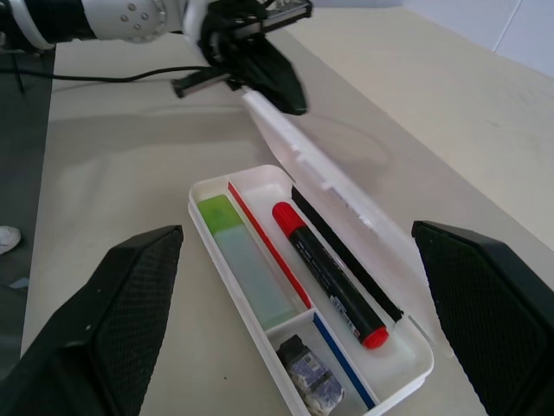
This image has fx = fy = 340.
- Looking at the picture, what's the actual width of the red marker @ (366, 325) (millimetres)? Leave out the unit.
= 17
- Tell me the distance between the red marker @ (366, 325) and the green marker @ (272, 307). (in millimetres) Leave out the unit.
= 59
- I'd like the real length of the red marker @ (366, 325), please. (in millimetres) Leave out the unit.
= 123
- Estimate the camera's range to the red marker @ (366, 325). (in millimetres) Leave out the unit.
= 198
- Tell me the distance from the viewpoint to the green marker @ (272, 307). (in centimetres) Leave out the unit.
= 21.9
